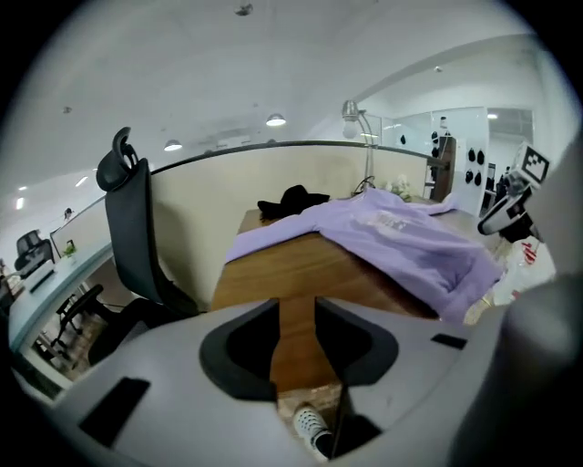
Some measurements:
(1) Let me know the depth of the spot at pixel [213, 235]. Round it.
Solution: 61 cm
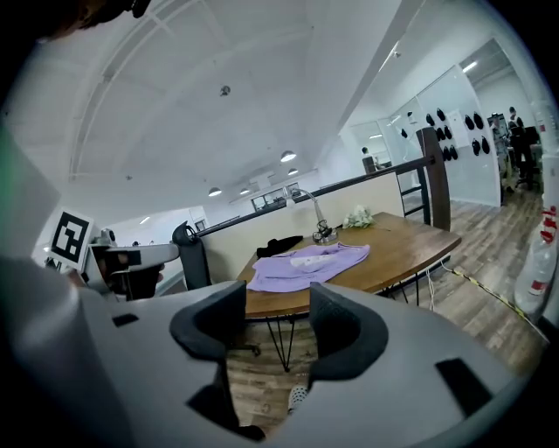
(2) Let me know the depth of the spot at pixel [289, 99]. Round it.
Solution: 259 cm
